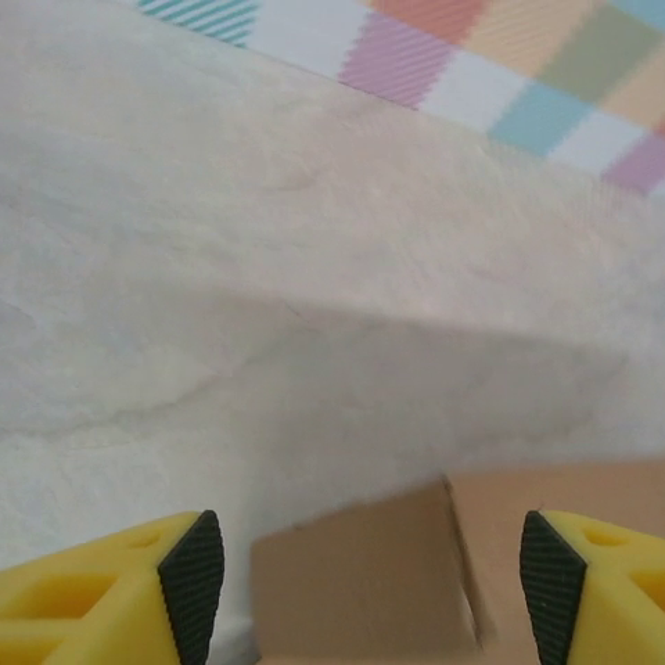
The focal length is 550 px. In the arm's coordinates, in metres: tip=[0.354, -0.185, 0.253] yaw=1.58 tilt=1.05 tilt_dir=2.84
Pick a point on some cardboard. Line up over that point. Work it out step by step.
Cardboard: at (406, 578)
Where the gripper would land: (153, 607)
Gap right in the picture ≈ 0.057 m
Gap up in the picture ≈ 0.002 m
Picture right, in the arm's axes = (cos(yaw), sin(yaw)) = (cos(1.58), sin(1.58)) = (-0.009, 1.000)
Picture up, in the arm's axes = (-sin(yaw), cos(yaw)) = (-1.000, -0.009)
Move = gap right × picture right + gap up × picture up = 0.057 × (-0.009, 1.000) + 0.002 × (-1.000, -0.009) = (-0.003, 0.057) m
Goal = tip + move = (0.354, -0.185) + (-0.003, 0.057) = (0.351, -0.128) m
Length of the move = √((-0.003)² + 0.057²) = 0.057 m
Already lined up (within 0.02 m)? 0.057 ≥ 0.02, so no
